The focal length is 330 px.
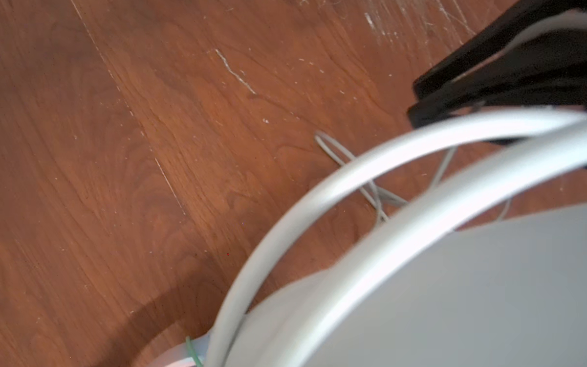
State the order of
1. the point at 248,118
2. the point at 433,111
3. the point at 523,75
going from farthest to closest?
the point at 248,118 > the point at 433,111 > the point at 523,75

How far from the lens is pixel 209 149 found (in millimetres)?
288

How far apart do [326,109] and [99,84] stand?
207mm

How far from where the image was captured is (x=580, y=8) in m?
0.155

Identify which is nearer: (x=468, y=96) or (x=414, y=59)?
(x=468, y=96)

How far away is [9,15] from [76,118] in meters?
0.103

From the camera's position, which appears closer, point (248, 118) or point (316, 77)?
point (248, 118)

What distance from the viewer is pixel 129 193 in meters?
0.259

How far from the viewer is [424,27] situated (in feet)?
1.247

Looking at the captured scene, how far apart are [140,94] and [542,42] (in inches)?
10.10

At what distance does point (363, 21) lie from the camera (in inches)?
14.13

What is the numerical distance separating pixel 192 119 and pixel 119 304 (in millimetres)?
161

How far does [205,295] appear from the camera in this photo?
267mm

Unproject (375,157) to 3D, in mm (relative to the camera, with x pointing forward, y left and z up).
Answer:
(90, -19, 5)

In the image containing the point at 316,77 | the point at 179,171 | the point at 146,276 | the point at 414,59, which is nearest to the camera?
the point at 146,276

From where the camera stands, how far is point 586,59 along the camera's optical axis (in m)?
0.130

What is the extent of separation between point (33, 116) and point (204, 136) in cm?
14.6

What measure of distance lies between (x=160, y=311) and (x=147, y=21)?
241 millimetres

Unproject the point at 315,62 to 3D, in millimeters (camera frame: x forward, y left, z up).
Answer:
(335, -15, 104)

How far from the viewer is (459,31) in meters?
0.392

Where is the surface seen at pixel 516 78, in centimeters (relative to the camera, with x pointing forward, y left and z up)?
(14.8, -7.8, 3.5)

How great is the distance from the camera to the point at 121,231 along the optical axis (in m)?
0.251

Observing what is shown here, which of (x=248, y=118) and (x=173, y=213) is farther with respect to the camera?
(x=248, y=118)
